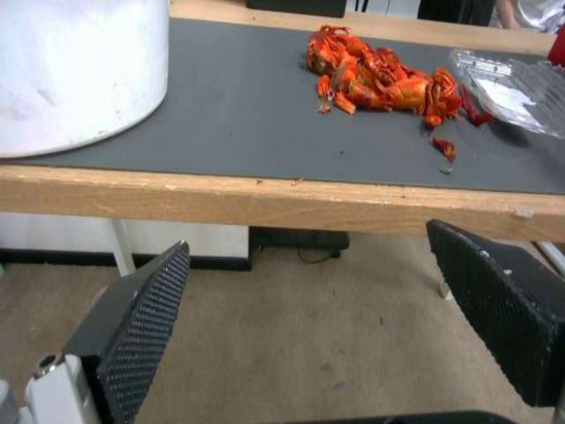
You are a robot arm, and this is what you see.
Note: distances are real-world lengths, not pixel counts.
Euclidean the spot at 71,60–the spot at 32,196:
3 inches
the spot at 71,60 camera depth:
7 inches
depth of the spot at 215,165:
8 inches
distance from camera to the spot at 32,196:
7 inches
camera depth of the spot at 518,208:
8 inches
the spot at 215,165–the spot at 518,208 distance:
9 inches
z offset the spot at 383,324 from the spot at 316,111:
29 inches
